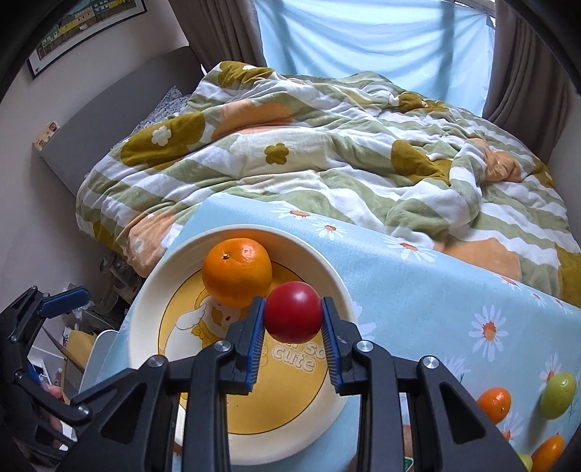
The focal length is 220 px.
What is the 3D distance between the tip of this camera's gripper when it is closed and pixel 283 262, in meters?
0.069

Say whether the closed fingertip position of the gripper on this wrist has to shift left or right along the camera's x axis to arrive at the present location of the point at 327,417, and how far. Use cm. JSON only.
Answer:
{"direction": "right", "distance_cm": 2.2}

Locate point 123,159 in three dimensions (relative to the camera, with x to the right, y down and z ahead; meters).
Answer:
(-0.596, -0.317, 0.581)

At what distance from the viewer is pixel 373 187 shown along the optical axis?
484 millimetres

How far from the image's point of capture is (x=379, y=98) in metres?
0.670

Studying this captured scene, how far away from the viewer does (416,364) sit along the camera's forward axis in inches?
2.79

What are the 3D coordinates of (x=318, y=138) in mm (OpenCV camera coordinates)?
(72, -287, 531)

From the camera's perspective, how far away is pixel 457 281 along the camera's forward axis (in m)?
0.171

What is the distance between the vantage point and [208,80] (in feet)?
2.327

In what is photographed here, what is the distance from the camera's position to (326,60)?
0.936 m

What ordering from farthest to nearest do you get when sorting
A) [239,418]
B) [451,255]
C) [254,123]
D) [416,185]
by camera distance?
[254,123]
[416,185]
[451,255]
[239,418]

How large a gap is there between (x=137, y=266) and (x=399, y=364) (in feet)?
2.224

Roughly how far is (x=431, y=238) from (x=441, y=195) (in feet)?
0.293

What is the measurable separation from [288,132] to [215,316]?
542 mm

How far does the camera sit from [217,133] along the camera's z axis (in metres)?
0.629

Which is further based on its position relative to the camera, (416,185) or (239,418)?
(416,185)

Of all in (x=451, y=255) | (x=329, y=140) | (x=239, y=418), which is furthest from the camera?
(x=329, y=140)

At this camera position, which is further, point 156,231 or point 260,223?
point 156,231

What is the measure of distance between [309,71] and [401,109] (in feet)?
2.351

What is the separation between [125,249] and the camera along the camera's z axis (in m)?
0.594

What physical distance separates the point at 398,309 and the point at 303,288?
110mm

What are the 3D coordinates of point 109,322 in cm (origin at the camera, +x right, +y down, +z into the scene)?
(-104.9, 42.7, 91.3)

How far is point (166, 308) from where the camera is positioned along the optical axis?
195 millimetres

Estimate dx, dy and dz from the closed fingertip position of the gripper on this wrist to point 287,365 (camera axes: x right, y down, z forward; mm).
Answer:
(-4, 55, 28)

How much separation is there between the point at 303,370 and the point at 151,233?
0.567 m

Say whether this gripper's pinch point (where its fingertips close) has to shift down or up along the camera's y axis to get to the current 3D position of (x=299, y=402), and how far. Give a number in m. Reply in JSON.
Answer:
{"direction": "down", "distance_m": 0.080}
